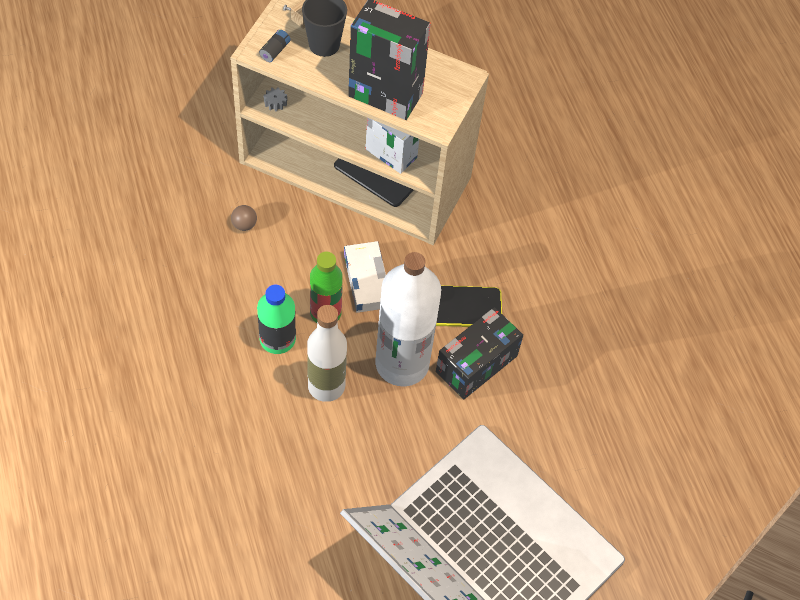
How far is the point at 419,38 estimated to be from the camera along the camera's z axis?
6.219 ft

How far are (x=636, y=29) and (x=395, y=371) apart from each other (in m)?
0.904

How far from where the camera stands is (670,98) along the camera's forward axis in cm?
243.8

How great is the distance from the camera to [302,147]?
2323mm

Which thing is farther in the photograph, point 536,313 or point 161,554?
point 536,313

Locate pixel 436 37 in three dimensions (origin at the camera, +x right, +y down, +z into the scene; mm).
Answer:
(69, -496, 2482)

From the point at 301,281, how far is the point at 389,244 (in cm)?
16.7

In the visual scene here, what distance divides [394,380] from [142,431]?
40.3 centimetres

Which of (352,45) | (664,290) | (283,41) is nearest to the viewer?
(352,45)

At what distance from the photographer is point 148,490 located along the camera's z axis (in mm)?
1996

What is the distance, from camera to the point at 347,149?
215.9cm

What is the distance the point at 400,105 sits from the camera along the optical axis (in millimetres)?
2001

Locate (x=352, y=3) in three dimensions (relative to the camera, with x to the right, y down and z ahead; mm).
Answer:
(-91, -568, 2513)

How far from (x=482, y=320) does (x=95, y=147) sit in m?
0.765

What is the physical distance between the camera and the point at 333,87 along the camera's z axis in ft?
6.725

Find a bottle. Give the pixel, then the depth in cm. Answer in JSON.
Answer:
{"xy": [276, 320], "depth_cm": 203.5}

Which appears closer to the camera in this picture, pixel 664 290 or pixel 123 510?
pixel 123 510

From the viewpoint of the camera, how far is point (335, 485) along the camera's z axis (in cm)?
201.7
